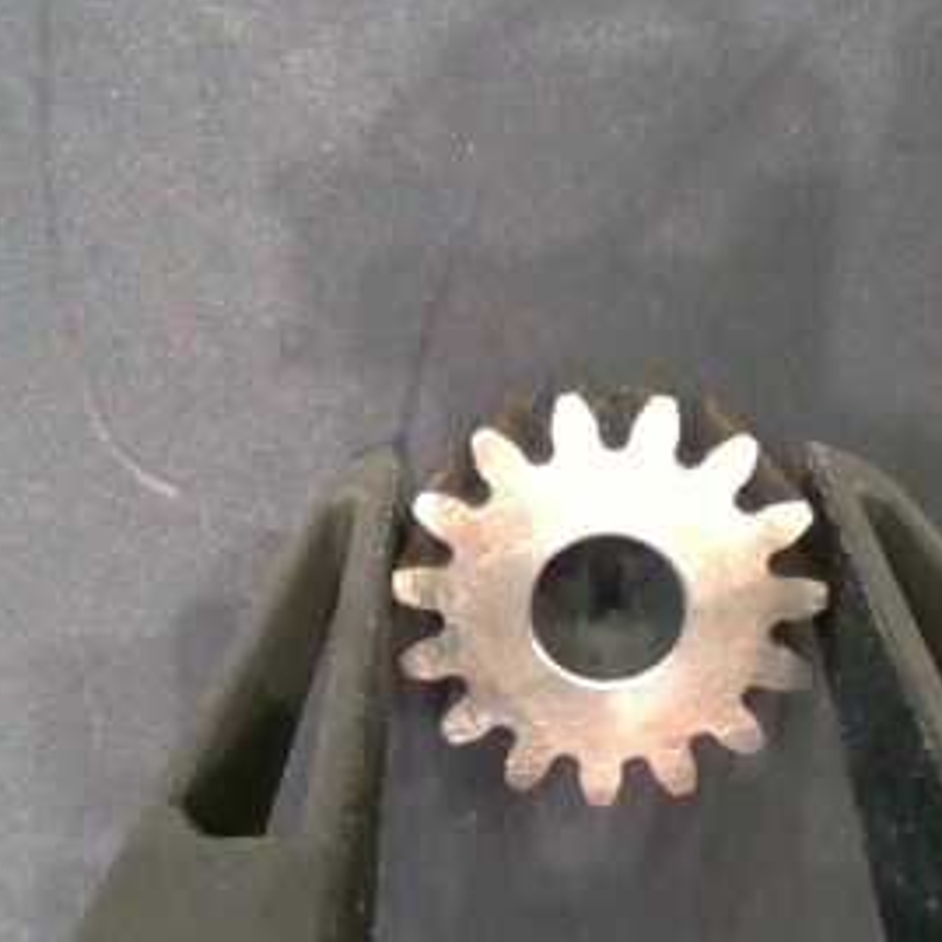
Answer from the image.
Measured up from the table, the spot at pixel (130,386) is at 0.000 meters.
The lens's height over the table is 0.129 meters.
